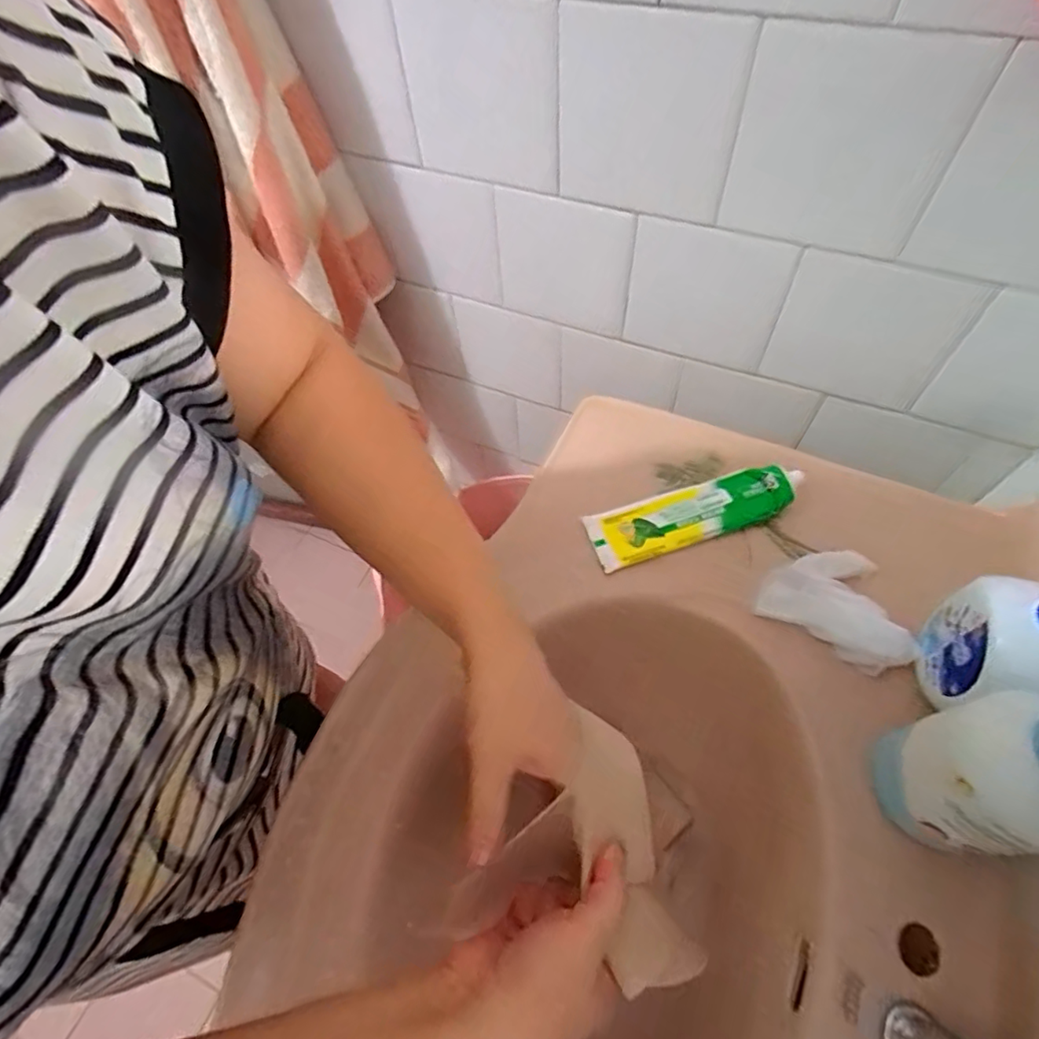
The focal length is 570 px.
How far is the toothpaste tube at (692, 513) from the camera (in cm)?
51.4
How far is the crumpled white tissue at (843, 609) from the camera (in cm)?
46.4
